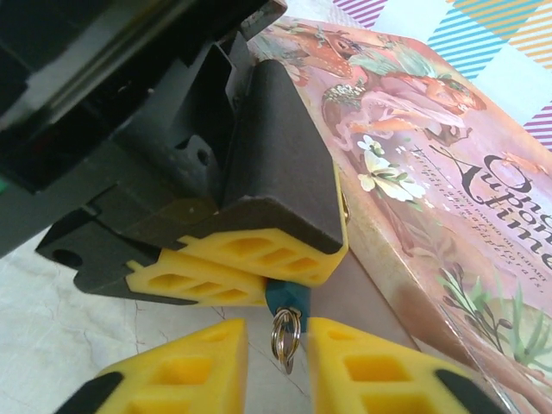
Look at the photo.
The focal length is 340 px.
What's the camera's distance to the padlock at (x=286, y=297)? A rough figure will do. Around 10 cm.
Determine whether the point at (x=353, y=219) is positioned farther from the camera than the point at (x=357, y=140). No.
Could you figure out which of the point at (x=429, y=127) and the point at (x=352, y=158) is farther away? The point at (x=429, y=127).
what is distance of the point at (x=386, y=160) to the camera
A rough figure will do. Around 14 cm.
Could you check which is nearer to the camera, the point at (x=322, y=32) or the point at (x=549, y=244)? The point at (x=549, y=244).
